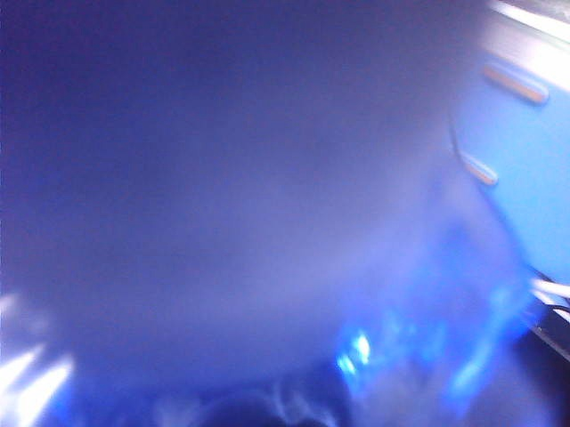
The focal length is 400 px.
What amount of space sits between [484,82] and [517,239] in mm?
100

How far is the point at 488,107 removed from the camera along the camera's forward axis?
248 millimetres

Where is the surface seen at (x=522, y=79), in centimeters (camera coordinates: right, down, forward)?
(13.0, -7.4, 22.7)

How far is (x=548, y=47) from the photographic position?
221 millimetres

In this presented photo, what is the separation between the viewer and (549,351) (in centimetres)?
20.0

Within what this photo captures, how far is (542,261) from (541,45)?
0.124 m

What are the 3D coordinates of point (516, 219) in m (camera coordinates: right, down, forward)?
(0.141, 0.004, 0.255)

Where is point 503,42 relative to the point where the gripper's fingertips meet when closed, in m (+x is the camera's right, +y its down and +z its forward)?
(0.131, -0.134, 0.137)

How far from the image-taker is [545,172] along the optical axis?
9.18 inches

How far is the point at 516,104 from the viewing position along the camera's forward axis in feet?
0.770

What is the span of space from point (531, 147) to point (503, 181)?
2.7 cm

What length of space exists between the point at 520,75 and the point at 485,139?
0.042 metres

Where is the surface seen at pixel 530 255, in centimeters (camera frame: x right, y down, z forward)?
(14.9, 2.7, 25.2)

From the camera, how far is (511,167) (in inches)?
9.77

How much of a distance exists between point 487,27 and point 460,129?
2.41 inches

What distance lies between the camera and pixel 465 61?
9.81 inches

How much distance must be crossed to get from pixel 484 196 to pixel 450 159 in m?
0.033

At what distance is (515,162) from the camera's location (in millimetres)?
245

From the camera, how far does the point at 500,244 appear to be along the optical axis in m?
0.255
